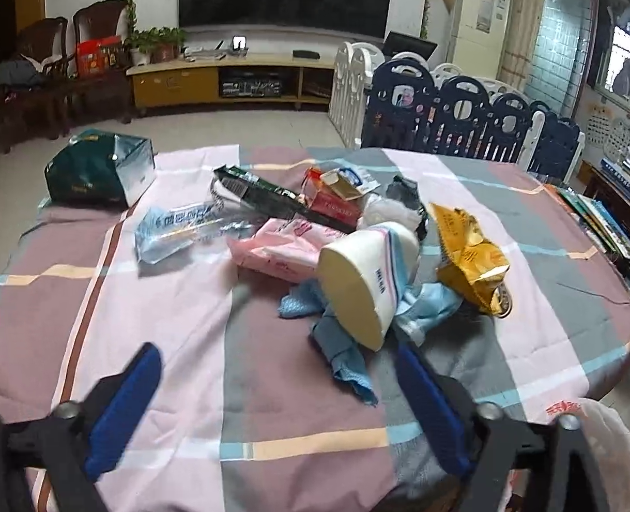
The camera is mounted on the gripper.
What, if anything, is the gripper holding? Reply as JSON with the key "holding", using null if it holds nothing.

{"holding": null}

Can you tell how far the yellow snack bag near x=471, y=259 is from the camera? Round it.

28 centimeters

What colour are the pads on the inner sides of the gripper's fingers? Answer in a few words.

Dark blue

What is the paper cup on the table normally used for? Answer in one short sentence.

It is used for holding a drink.

